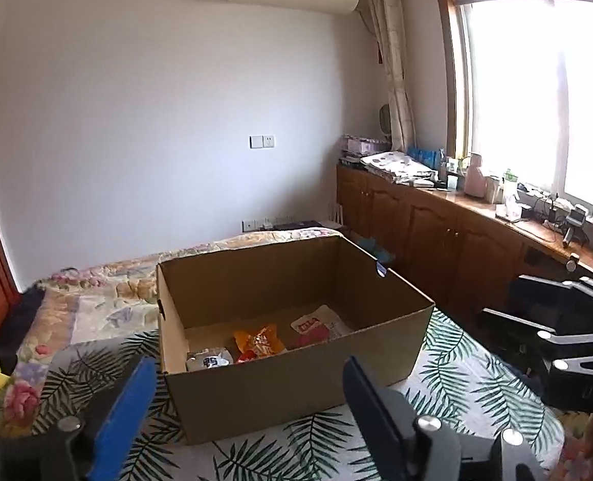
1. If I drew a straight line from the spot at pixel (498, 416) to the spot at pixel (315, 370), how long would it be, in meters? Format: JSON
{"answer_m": 0.279}
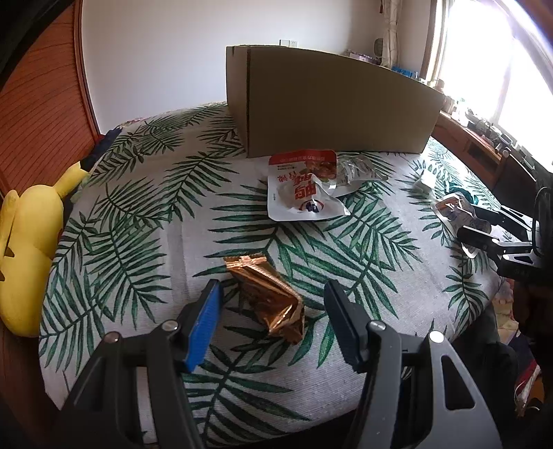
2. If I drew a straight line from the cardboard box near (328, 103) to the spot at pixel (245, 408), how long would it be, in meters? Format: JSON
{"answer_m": 0.260}
